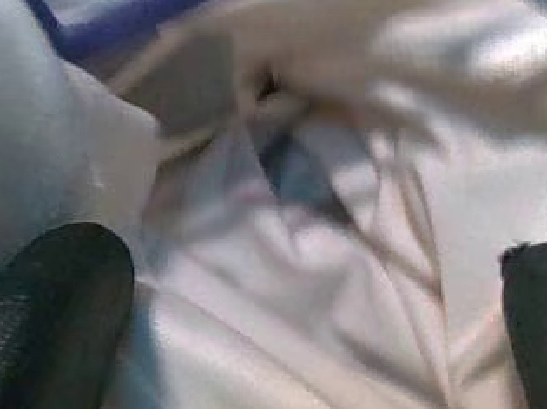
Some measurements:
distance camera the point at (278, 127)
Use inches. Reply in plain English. Along the camera's viewing axis, the point at (278, 127) is 6.8 in out.
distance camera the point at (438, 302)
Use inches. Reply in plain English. Along the camera's viewing axis, the point at (438, 302) is 5.0 in out.
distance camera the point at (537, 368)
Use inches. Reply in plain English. Along the camera's viewing axis, the point at (537, 368) is 3.5 in out.
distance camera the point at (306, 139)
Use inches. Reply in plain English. Along the camera's viewing axis, the point at (306, 139) is 6.6 in out.
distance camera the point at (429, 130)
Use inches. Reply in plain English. Along the camera's viewing axis, the point at (429, 130) is 5.8 in out.
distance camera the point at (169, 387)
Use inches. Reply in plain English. Along the camera's viewing axis, the point at (169, 387) is 3.9 in out.
